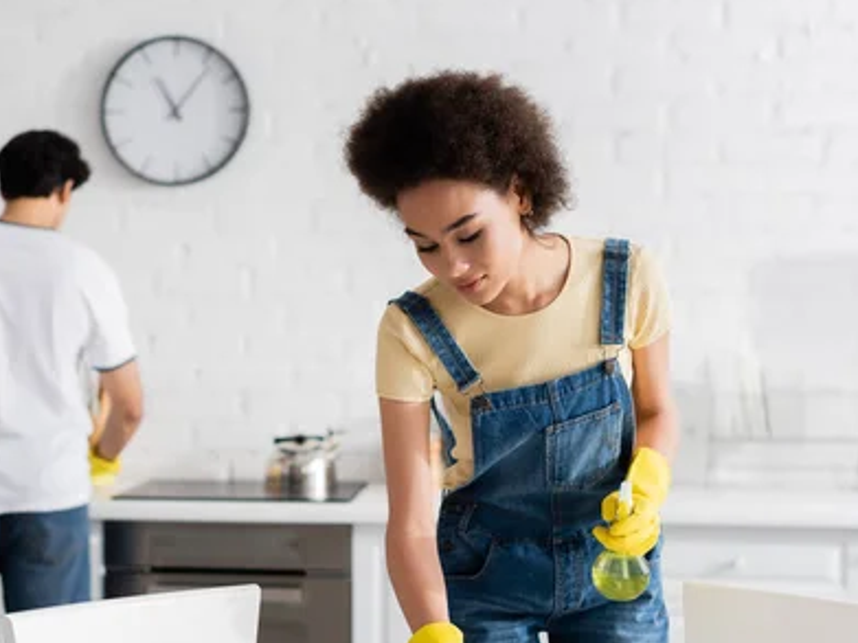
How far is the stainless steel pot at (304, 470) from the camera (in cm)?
388.5
